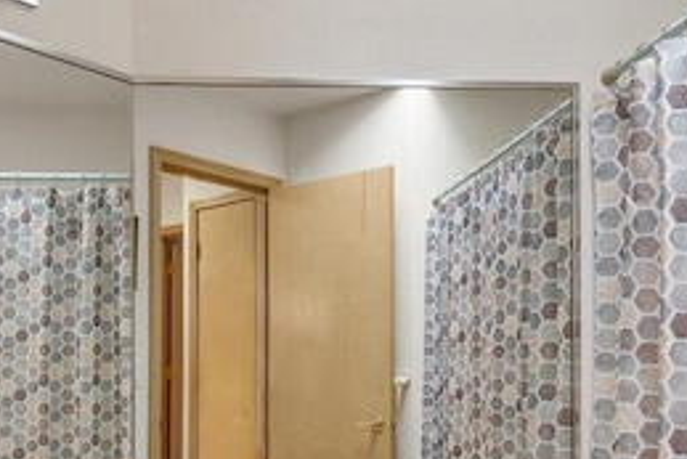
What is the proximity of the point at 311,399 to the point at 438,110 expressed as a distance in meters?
0.75

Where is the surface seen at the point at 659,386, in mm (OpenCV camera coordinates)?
(656, 341, 1478)

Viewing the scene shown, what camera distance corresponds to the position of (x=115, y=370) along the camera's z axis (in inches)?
58.0

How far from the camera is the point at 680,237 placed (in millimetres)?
1426

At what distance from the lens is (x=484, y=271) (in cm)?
170

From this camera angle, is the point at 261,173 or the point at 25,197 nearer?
the point at 25,197

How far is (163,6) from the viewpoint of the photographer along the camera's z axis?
5.55 ft

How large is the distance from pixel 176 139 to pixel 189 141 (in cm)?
3

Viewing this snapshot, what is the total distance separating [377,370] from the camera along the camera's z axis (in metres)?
1.60

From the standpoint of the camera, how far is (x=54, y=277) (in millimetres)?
1397

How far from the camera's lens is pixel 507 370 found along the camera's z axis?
1.68 metres

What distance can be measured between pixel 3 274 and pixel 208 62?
695mm

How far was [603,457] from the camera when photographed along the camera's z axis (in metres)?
1.60

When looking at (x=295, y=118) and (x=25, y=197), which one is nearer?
(x=25, y=197)

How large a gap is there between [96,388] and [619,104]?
136 cm

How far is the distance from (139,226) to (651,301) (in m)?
1.14

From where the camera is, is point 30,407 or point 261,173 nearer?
point 30,407

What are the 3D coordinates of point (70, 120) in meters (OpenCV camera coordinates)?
(-0.60, -0.23, 1.49)

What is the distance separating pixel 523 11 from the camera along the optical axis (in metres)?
1.83

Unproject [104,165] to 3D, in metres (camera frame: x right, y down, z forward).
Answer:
(-0.54, -0.13, 1.53)

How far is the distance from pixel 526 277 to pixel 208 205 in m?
0.78
